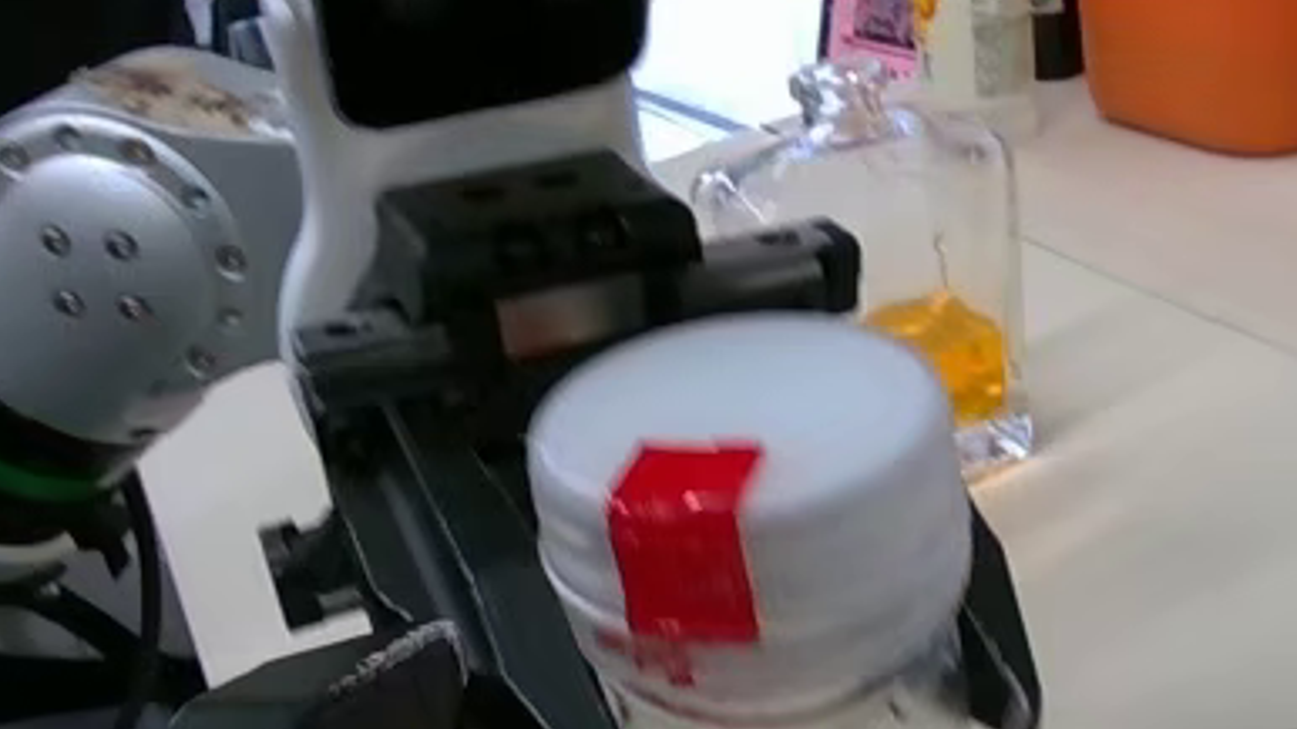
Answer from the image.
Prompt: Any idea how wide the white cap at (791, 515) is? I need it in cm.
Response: 3.4 centimetres.

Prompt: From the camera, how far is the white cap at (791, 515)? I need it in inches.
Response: 3.8 inches.

